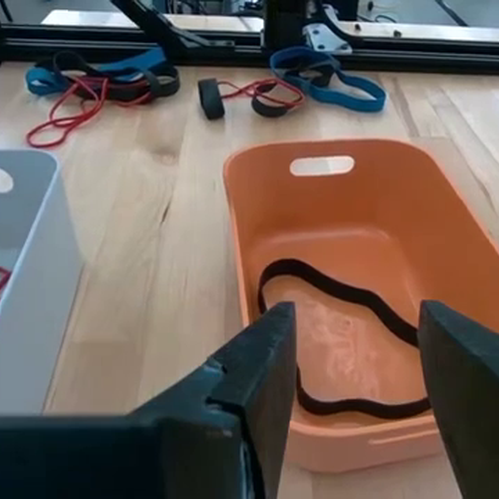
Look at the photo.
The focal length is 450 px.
Would moving the gripper 100 millimeters in its pointing direction leave it still before the red-orange plastic tub @ [374, 222]? Reply YES or NO. YES.
Need the left-right offset of the red-orange plastic tub @ [374, 222] wrt the fingertips. I need it in millimeters. Tell me briefly. From here, 40 millimeters to the right.
